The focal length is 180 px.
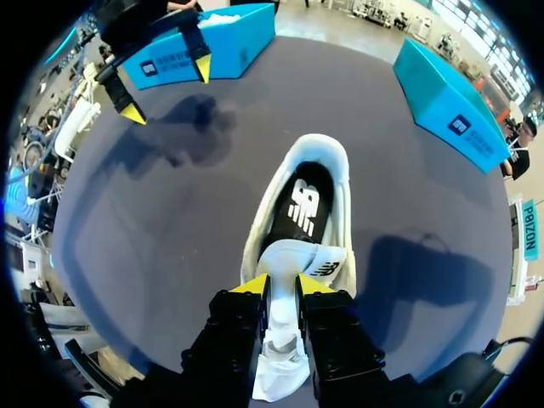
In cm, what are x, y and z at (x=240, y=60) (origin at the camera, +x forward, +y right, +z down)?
(27.2, -9.0, -31.2)

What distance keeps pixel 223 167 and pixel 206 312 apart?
0.668 ft

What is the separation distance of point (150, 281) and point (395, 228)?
1.225 feet

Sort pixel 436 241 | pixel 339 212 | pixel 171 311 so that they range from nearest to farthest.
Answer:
pixel 339 212 → pixel 171 311 → pixel 436 241

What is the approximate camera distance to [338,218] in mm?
143

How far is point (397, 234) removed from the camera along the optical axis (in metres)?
0.225

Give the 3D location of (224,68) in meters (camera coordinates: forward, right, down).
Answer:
(0.277, -0.125, -0.299)

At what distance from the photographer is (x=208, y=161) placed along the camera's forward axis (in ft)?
0.809

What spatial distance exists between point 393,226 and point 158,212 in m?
0.351

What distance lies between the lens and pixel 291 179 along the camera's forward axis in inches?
6.11

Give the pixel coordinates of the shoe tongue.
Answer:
(310, 259)

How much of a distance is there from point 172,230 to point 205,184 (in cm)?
8.2

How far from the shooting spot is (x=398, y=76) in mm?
344

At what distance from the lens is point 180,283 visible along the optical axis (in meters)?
0.197

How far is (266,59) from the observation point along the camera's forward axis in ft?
1.086

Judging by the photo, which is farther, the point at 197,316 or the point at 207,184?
the point at 207,184

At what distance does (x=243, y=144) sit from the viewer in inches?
10.04

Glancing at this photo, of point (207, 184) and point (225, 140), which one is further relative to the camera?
point (225, 140)
